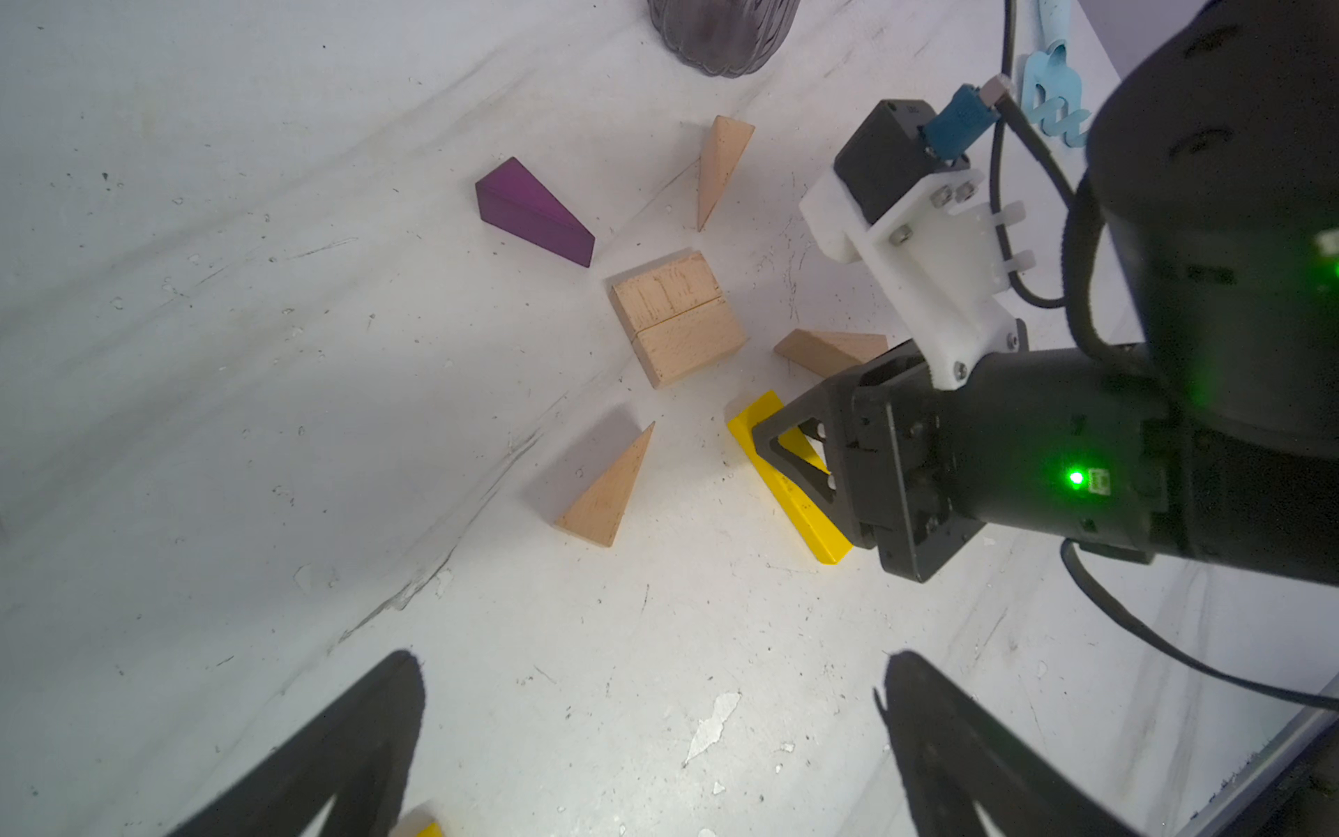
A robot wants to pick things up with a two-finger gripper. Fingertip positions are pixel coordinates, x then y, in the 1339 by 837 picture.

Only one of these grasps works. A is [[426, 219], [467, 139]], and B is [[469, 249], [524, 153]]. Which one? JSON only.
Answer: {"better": "B", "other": "misses"}

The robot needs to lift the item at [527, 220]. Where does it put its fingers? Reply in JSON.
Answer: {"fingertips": [[527, 255], [557, 192]]}

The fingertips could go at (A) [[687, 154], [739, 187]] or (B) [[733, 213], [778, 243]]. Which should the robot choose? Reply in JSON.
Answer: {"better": "A", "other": "misses"}

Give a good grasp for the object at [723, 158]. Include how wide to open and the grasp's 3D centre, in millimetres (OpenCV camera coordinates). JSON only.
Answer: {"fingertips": [[681, 159], [739, 197]], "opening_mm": 42, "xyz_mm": [32, -137, 294]}

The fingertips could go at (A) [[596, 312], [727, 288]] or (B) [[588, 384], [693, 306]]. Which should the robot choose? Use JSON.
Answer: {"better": "A", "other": "finger_hits_object"}

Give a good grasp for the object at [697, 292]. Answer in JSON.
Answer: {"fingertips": [[614, 350], [732, 299]]}

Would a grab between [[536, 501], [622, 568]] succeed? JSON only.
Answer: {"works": true}

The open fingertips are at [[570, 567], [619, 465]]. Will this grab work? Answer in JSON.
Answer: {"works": false, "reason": "finger_hits_object"}

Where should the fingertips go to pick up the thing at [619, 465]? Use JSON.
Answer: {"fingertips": [[584, 460], [642, 525]]}

